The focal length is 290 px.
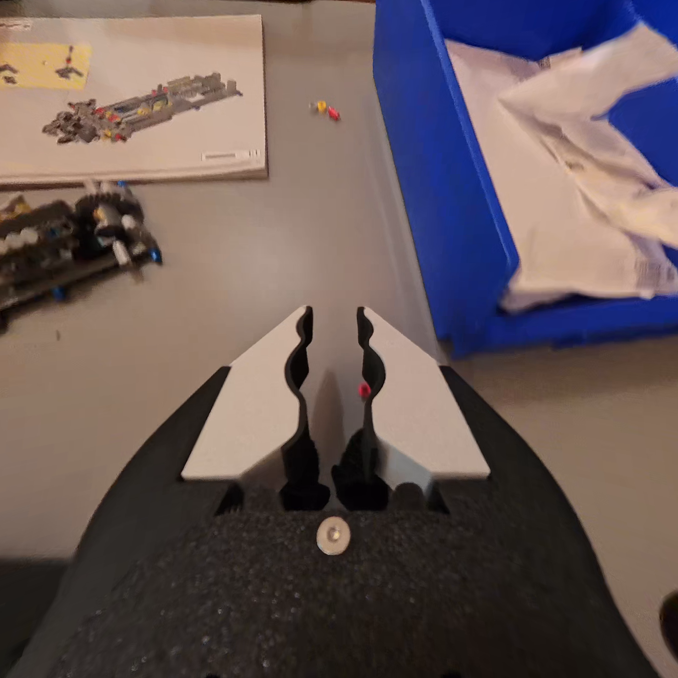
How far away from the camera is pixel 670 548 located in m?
0.159

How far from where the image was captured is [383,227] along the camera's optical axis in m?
0.217

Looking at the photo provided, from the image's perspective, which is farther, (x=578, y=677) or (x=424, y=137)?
(x=424, y=137)

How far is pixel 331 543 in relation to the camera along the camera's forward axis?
2.08 inches

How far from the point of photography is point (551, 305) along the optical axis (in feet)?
0.546

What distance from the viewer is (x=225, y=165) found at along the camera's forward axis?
0.735ft

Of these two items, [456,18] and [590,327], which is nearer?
[590,327]

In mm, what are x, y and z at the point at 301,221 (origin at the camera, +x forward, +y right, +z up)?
(215, -28, 89)

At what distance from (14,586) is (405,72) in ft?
1.116

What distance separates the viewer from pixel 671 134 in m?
0.203

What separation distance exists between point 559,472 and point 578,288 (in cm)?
10.8

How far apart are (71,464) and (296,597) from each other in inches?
7.56

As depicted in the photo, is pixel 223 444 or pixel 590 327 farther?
pixel 590 327

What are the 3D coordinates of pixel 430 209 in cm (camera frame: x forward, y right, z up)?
(16.3, 5.3, 7.5)

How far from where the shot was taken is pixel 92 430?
0.168 m

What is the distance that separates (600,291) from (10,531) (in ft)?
1.126

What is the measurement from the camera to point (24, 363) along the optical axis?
7.03 inches

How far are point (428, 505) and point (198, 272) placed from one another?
7.87 inches

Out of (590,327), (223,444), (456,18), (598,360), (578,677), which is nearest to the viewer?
(578,677)

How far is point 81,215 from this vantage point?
0.187m

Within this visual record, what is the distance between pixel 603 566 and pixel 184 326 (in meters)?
0.282

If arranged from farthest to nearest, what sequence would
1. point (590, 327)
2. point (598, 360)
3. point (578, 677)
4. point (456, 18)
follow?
point (456, 18), point (598, 360), point (590, 327), point (578, 677)

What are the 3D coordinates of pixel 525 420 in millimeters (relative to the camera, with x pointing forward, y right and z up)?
(178, 116, -51)
